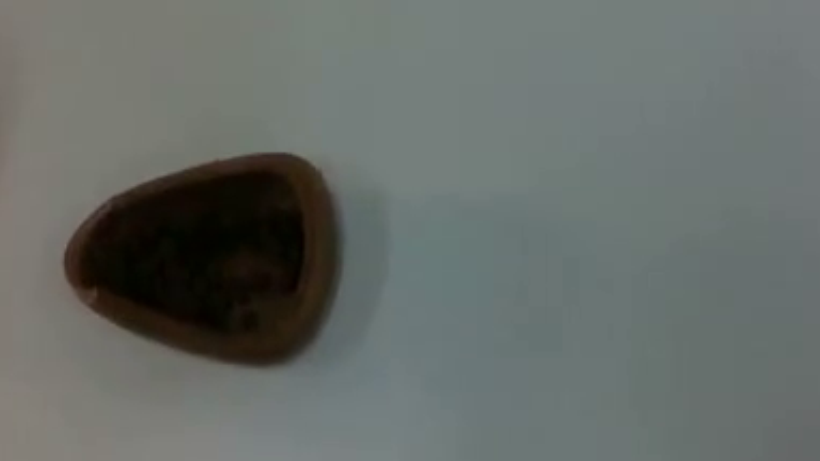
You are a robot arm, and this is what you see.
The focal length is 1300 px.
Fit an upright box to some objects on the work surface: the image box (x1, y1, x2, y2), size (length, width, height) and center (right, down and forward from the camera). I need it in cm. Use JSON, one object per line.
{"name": "brown triangular bowl", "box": [64, 154, 339, 362], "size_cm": [9.2, 6.9, 2.5], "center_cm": [-6.9, 1.0, 44.7]}

